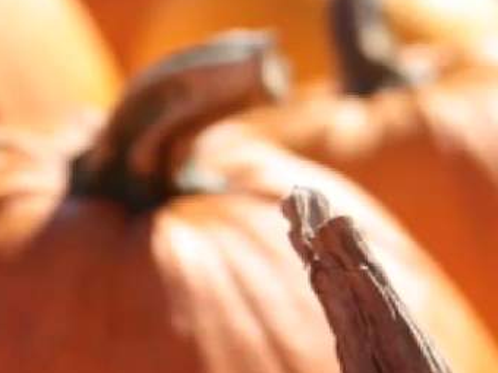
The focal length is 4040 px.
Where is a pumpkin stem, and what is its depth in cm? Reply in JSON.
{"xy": [176, 119], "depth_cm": 160.8}
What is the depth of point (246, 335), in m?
1.584
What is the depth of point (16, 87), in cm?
213.6
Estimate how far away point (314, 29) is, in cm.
215.2
